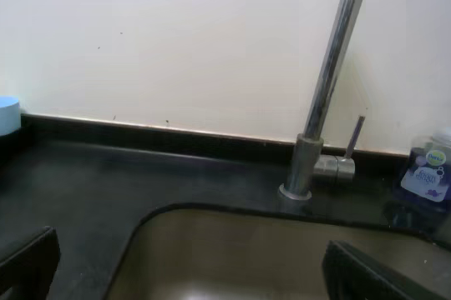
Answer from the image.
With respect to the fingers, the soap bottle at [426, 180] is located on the right.
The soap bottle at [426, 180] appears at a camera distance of 0.390 m.
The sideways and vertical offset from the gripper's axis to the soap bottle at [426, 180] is 0.334 m right and 0.144 m down.
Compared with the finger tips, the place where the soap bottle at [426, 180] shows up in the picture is higher.
